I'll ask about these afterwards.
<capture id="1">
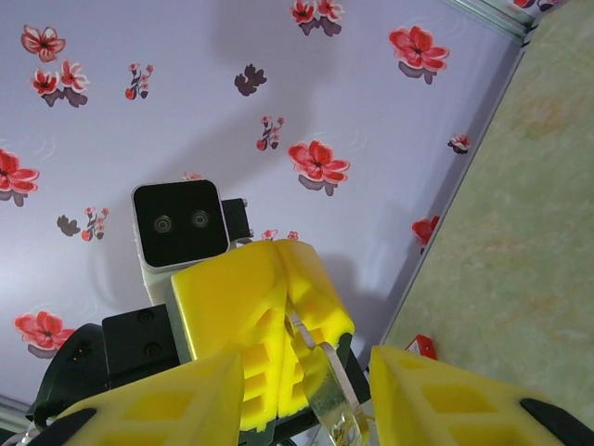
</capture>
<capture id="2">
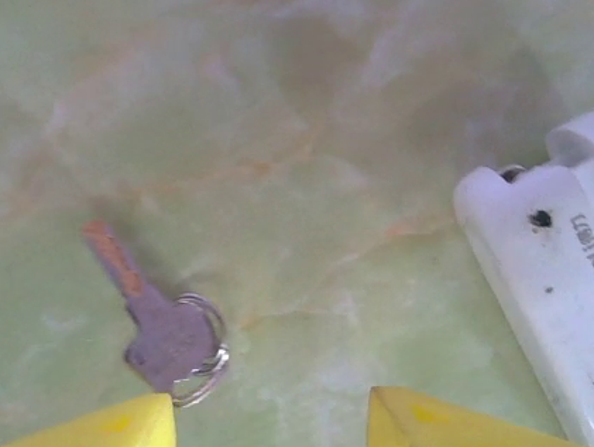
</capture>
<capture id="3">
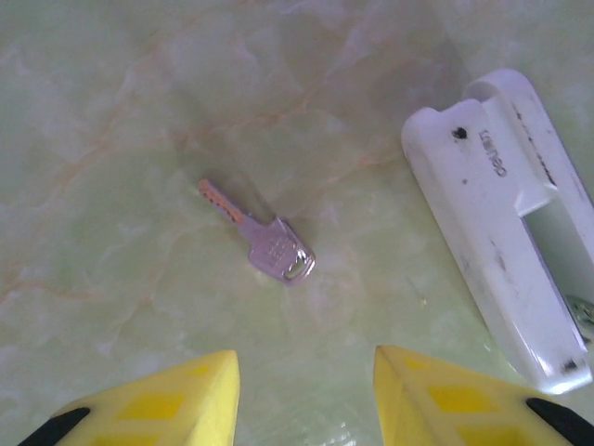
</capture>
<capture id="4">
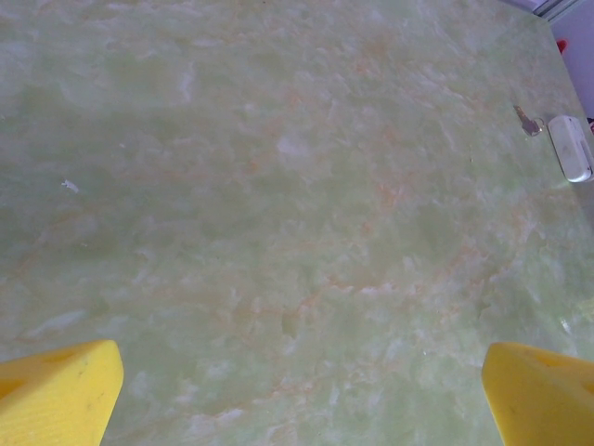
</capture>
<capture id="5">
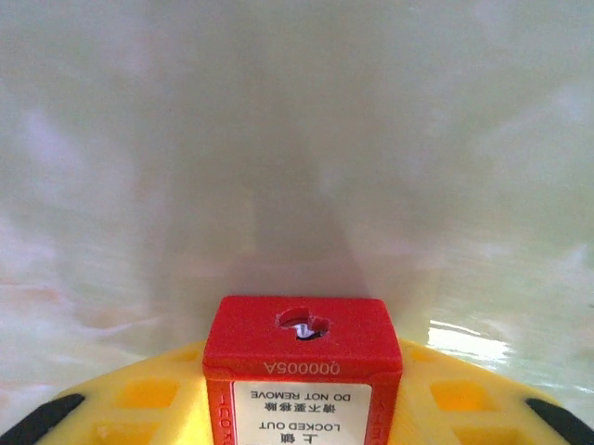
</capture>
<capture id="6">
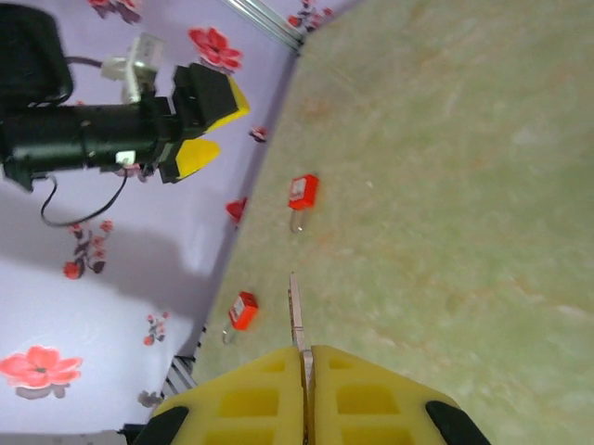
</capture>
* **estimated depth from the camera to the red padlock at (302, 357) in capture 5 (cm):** 6.9
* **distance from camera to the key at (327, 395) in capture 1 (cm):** 9.2
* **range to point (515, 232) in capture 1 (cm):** 42.5
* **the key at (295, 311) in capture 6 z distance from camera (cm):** 10.2
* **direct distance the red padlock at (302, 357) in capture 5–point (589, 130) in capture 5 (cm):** 7.1
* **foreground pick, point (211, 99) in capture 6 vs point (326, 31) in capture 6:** point (211, 99) in capture 6
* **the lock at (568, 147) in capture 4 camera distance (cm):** 54.3
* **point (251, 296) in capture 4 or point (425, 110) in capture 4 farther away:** point (425, 110) in capture 4
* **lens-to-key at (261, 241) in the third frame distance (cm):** 14.0
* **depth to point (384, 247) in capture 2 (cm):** 14.2
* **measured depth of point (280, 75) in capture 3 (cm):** 13.5
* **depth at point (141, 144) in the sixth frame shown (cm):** 33.0
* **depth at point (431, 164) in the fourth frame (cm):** 41.7
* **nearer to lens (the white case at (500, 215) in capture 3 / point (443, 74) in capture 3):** white case at (500, 215) in capture 3
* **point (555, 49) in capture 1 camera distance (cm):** 50.3
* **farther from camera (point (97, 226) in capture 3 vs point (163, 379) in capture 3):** point (97, 226) in capture 3
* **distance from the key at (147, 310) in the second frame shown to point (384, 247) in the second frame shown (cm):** 6.5
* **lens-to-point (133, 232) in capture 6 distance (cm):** 67.1
